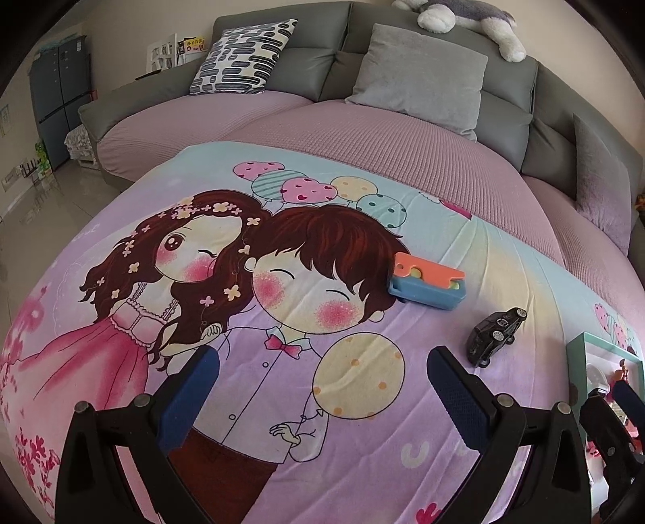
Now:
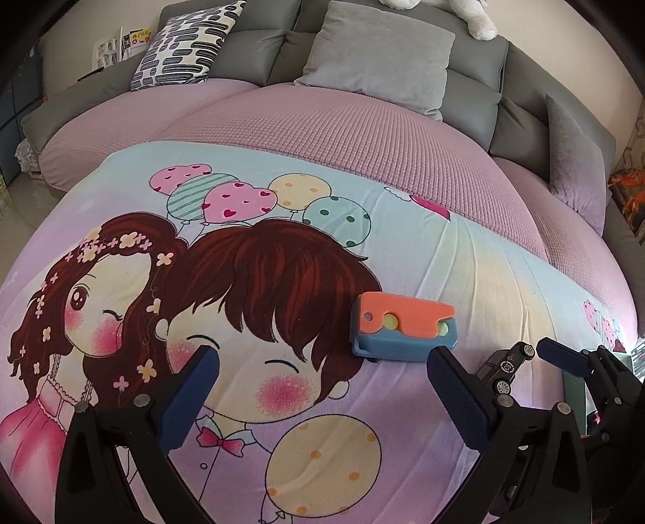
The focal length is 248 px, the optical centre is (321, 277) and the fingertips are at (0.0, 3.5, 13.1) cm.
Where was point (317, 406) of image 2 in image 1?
[360, 325]
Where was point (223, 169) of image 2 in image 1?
[294, 167]
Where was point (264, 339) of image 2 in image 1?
[326, 276]
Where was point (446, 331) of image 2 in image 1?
[458, 288]
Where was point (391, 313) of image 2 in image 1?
[416, 268]
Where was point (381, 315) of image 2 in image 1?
[409, 267]
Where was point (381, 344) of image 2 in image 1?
[408, 286]
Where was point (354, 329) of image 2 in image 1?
[389, 278]
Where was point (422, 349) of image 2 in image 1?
[437, 295]
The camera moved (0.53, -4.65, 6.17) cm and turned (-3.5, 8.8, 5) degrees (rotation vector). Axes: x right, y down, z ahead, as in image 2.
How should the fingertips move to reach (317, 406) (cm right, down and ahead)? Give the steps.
In image 1: (360, 325)
Lens distortion: too large to triangulate
Depth by eye: about 12.1 cm
Right of the camera: about -0.2 cm
Down from the camera: about 6.9 cm
From the fingertips = (right, down, depth) - fingertips = (-0.2, 6.9, 12.1) - (0.0, 3.5, 13.1) = (-0.2, 3.4, -1.0) cm
Is that point where the fingertips would close? no
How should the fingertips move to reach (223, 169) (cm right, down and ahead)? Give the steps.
In image 1: (294, 167)
Lens distortion: too large to triangulate
Depth by eye: about 22.2 cm
Right of the camera: about -9.9 cm
Down from the camera: about -11.1 cm
From the fingertips = (right, down, depth) - fingertips = (-9.9, -11.1, 22.2) - (0.0, 3.5, 13.1) = (-9.9, -14.6, 9.1) cm
Is that point where the fingertips would close? no
